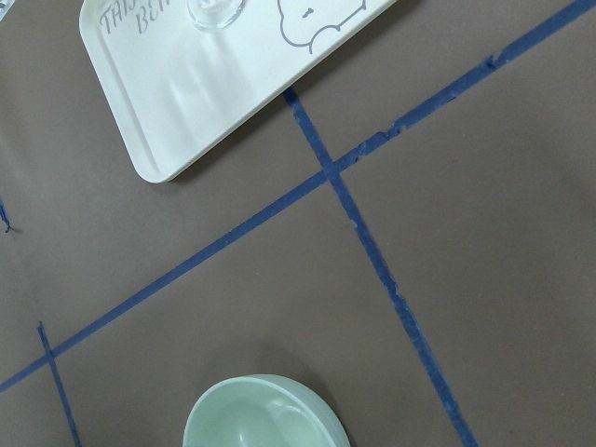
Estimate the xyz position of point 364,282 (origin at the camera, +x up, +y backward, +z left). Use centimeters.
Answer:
(-4.5, -31.9, -4.8)

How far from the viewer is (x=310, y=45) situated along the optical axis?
1.102 feet

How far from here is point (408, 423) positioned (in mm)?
305

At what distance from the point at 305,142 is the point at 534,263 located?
18.1 cm

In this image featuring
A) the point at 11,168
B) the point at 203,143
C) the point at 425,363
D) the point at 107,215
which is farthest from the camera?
the point at 11,168

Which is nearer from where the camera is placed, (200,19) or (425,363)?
(425,363)

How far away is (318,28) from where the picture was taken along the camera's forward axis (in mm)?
333

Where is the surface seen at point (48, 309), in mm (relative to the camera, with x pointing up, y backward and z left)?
(-101, -494, 288)

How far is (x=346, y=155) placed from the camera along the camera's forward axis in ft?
1.066

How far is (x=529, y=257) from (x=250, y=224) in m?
0.210

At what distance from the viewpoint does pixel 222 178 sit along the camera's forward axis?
37.9 centimetres

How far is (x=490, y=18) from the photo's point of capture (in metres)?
0.279

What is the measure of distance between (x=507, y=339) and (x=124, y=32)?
436mm

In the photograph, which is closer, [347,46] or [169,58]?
[347,46]

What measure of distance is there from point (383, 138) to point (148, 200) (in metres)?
0.237

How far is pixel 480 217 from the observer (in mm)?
283

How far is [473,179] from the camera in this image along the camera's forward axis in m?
0.284

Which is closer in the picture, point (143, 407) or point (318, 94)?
point (318, 94)

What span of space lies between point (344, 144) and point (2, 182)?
455 millimetres

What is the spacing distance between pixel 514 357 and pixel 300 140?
21.5 cm

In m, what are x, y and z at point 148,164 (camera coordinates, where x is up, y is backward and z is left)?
(0.055, -0.410, 0.143)

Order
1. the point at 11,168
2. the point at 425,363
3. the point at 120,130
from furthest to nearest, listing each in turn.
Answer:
1. the point at 11,168
2. the point at 120,130
3. the point at 425,363

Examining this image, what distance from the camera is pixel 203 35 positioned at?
1.263ft
